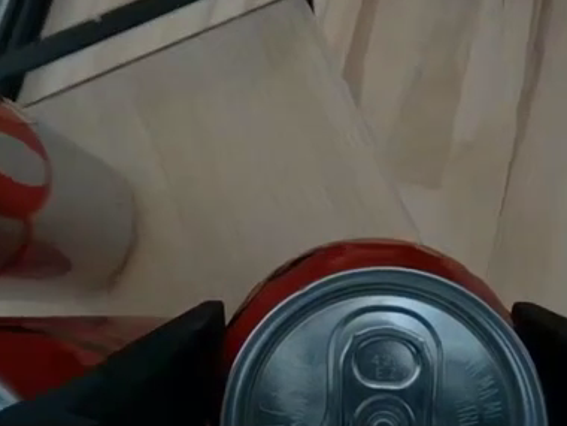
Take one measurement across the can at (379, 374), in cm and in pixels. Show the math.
Actual size ≈ 5.1 cm
Edge pixels: (224, 374), (534, 374)
Size in pixels = 534 - 224 = 310 px
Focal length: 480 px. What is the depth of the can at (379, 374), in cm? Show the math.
Depth = focal length * actual size / size in pixels = 480 * 5.1 / 310 = 7.9 cm
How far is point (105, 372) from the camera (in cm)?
7.1
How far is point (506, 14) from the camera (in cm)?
38.0
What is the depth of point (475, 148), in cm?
36.4
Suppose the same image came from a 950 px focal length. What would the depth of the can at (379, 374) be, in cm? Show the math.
Depth = focal length * actual size / size in pixels = 950 * 5.1 / 310 = 15.6 cm
